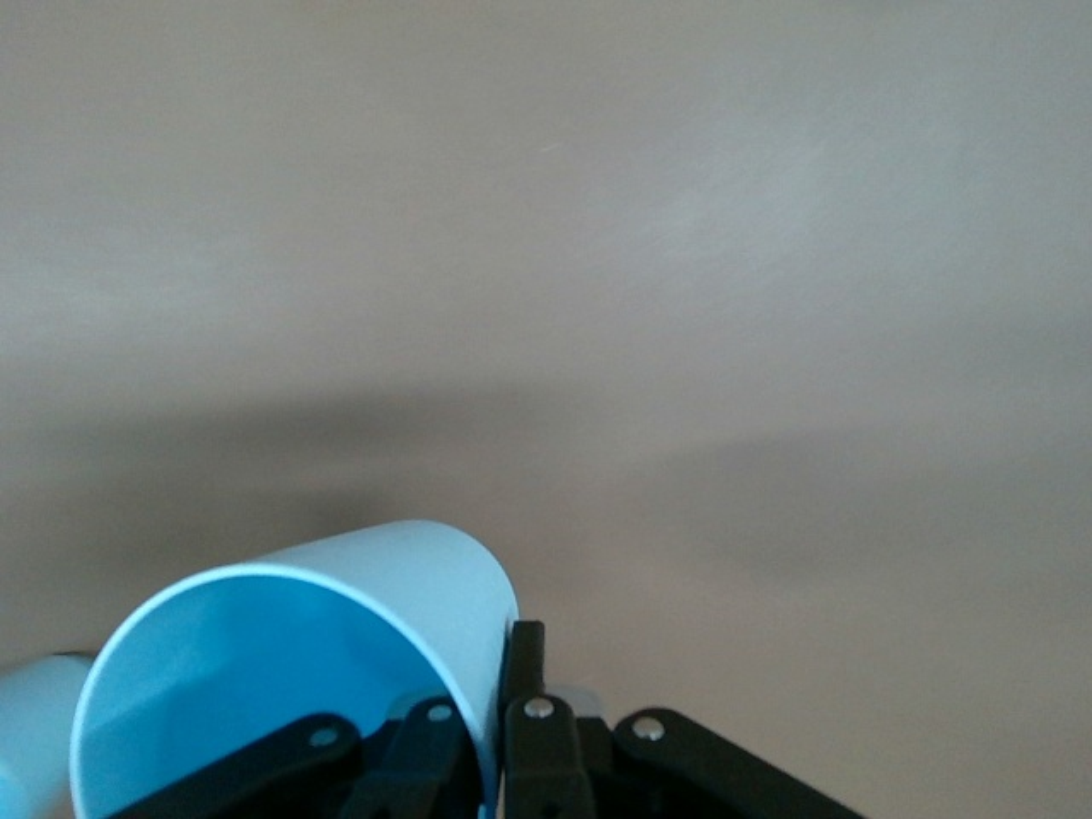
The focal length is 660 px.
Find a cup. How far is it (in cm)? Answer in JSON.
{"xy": [354, 623], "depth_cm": 19.7}
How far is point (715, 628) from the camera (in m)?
0.345
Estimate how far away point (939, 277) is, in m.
0.316
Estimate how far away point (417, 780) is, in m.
0.091
